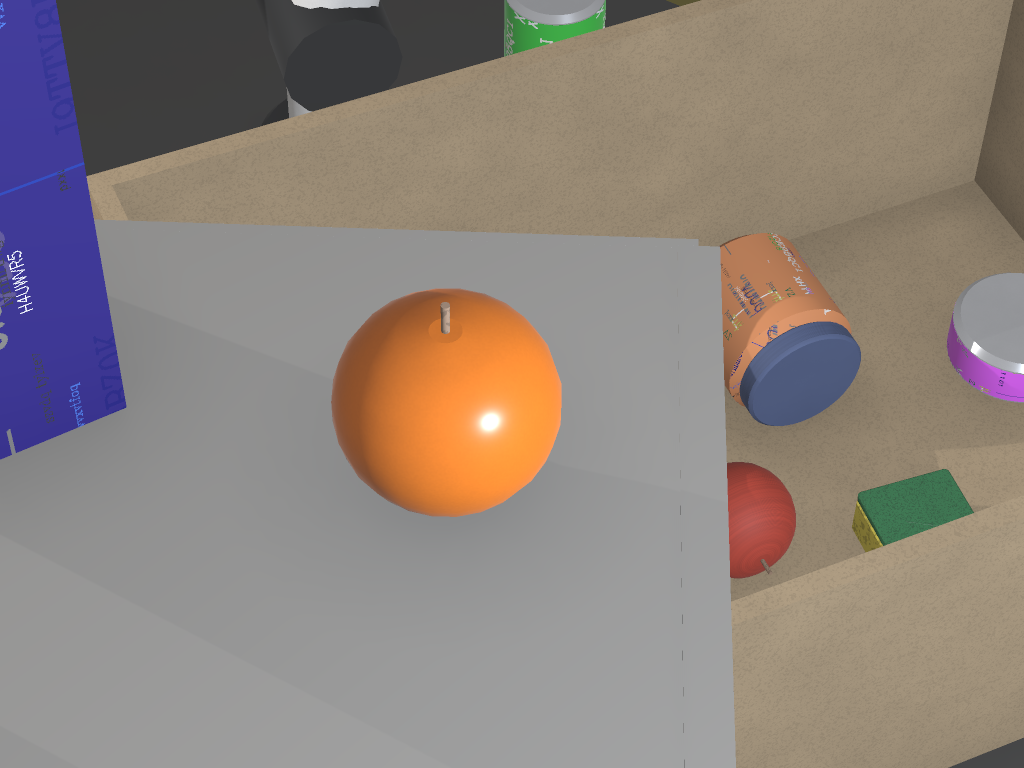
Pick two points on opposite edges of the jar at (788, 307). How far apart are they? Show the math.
Physical span ≈ 11.2 cm
Edge pixels: (786, 239), (794, 423)
Span in the image = √((794 - 786)² + (423 - 239)²) = 184 px
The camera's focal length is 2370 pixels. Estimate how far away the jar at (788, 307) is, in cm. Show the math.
Depth = focal length × physical span / span in the image = 2370 × 11.2 / 184 = 144.3 cm
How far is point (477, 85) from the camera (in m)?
1.33
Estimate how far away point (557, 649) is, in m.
0.65
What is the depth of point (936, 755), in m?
1.27
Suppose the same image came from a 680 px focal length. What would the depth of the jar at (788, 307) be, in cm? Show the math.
Depth = focal length × physical span / span in the image = 680 × 11.2 / 184 = 41.4 cm
